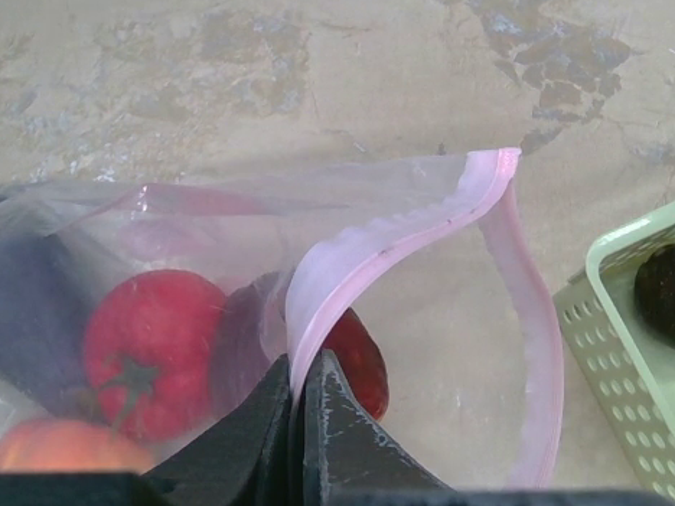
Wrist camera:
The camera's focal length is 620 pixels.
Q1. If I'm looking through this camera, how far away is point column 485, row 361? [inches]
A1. ~14.6 inches

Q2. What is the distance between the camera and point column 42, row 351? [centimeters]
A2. ~33.4 centimeters

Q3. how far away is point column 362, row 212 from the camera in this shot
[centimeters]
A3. ~38.3 centimeters

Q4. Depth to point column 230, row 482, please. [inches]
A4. ~2.9 inches

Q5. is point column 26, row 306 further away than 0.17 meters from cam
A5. Yes

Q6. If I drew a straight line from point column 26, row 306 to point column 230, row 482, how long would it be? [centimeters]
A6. ~31.8 centimeters

